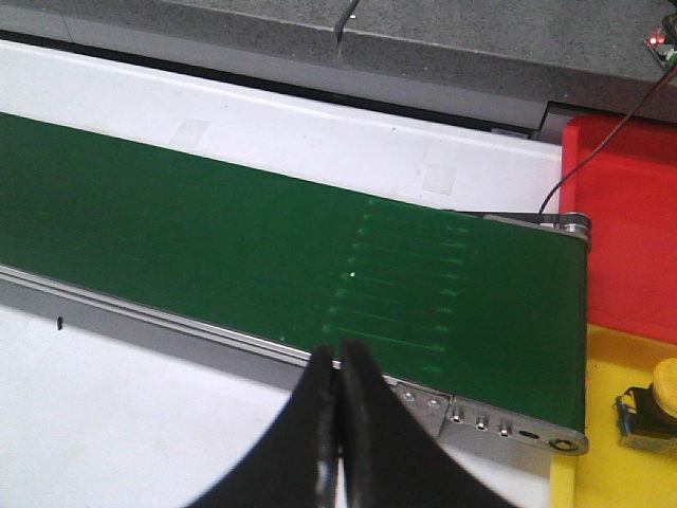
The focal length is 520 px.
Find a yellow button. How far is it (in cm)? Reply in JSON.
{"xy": [666, 369], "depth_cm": 32.2}
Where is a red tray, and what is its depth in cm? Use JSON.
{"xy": [626, 187], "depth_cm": 52.2}
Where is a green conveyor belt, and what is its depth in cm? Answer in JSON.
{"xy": [467, 306], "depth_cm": 35.5}
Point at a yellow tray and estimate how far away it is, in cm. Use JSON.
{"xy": [617, 476], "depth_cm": 35.4}
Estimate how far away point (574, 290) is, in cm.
36.2
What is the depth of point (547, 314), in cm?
35.0
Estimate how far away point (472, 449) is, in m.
0.37
